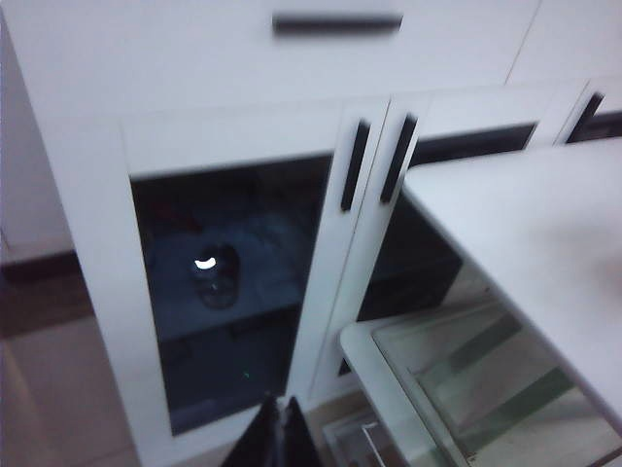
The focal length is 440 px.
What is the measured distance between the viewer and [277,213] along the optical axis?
26.37 inches

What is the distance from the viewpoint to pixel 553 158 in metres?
0.762

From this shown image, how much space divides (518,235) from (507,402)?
0.326m

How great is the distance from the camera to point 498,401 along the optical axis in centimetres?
82.8

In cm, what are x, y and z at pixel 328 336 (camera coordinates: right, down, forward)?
(2.1, 22.4, 97.1)

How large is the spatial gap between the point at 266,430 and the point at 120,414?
4.045 feet

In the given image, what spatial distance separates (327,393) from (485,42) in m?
0.928

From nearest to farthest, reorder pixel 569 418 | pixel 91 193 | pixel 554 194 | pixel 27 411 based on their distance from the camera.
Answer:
1. pixel 91 193
2. pixel 554 194
3. pixel 569 418
4. pixel 27 411

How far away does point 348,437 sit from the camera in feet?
3.782

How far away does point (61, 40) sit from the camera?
15.16 inches

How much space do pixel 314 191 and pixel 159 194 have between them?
0.219 meters

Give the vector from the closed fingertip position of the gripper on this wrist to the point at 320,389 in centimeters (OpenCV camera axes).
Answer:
(1.2, 36.5, 105.4)

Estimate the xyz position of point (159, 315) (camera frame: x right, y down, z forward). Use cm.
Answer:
(-26.1, 13.3, 72.6)

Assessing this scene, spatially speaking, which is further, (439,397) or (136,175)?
(439,397)

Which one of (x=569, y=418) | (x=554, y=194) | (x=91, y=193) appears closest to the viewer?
(x=91, y=193)

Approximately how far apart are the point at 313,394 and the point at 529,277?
0.770 m

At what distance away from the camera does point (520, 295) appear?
50.3 cm

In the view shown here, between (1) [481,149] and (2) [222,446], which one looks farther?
(2) [222,446]

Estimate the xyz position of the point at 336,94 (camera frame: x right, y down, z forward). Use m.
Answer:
(0.021, -0.170, 0.538)

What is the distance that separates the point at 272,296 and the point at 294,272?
0.067 metres

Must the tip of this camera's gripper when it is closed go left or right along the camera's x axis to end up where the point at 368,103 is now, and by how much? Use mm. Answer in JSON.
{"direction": "right", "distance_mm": 73}

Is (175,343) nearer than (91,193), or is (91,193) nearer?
(91,193)

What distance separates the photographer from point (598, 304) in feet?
1.674

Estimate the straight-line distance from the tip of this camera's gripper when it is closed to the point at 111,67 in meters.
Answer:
0.419

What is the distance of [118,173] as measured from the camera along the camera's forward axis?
48.9 cm

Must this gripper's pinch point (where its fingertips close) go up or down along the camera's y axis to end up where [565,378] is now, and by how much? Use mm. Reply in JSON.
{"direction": "down", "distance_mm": 191}

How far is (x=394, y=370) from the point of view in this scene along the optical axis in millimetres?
868
